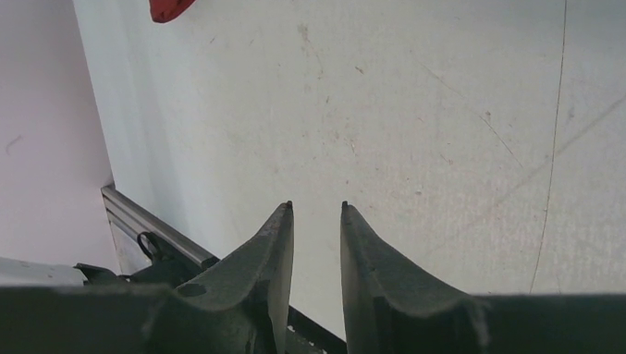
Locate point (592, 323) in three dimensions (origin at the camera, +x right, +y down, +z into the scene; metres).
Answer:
(0.022, 0.012, 0.032)

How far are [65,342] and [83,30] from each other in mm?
702

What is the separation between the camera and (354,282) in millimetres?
91

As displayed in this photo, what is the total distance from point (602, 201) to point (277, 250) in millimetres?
169

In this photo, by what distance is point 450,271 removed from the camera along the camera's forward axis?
0.26m

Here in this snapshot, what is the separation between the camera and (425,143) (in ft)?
0.80

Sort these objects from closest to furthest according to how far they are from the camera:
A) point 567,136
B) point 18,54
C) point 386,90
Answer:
point 567,136
point 386,90
point 18,54

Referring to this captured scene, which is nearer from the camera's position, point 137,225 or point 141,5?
point 141,5

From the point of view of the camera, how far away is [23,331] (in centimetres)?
3.2

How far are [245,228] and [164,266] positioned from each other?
0.21 m

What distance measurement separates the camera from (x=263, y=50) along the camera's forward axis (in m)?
0.32

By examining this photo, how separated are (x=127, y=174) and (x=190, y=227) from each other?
199mm

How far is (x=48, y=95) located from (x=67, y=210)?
0.21 meters

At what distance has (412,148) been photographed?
0.25 metres

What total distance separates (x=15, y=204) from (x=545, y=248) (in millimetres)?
793

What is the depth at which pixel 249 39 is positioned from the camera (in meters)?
0.33

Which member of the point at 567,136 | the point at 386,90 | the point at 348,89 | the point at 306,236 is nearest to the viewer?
the point at 567,136

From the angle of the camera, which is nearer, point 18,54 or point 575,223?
point 575,223

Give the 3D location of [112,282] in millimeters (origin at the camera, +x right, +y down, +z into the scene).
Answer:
(-252, 132, 506)

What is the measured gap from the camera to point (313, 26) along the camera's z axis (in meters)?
0.28

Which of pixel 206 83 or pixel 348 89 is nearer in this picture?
pixel 348 89

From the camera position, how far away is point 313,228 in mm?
349

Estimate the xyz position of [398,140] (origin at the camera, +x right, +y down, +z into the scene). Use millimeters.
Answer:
(55, -23, 257)
